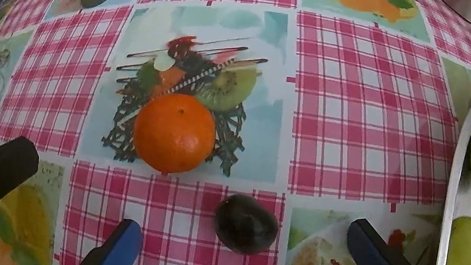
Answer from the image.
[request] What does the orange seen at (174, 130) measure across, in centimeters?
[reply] 3.6 cm
